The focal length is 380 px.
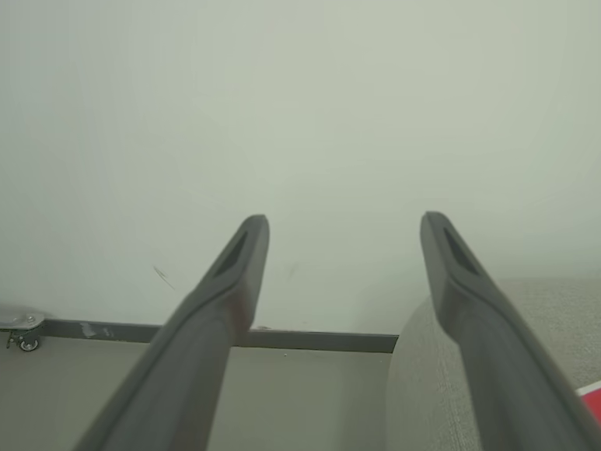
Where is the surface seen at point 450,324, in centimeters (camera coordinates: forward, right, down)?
(8.7, 3.5, 2.3)

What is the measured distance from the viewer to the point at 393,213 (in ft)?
2.23

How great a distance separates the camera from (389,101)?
597 millimetres

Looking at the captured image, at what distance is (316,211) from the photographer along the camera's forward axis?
703 mm

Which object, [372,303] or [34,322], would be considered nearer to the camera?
[372,303]

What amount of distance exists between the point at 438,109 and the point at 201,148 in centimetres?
39.7

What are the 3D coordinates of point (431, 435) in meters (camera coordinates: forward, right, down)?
(0.315, 0.112, 0.181)

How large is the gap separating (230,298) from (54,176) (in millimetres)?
816

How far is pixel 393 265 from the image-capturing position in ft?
2.39

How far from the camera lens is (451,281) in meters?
0.09

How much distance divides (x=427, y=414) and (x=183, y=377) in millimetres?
334

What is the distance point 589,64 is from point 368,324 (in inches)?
22.98

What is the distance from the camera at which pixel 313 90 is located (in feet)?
2.01

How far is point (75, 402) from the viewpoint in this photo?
0.76 m

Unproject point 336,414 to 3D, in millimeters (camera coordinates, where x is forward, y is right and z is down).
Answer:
(708, 68, 357)

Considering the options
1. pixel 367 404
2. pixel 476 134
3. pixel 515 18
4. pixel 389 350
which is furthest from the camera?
pixel 389 350

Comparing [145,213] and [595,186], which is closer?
[595,186]

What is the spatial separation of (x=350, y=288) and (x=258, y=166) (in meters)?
0.30

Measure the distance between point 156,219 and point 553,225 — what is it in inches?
28.72

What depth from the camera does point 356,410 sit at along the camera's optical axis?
71.1cm

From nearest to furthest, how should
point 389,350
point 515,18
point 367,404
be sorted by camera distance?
point 515,18, point 367,404, point 389,350

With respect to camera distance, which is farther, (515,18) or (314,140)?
(314,140)

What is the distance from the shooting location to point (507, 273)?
2.287 ft
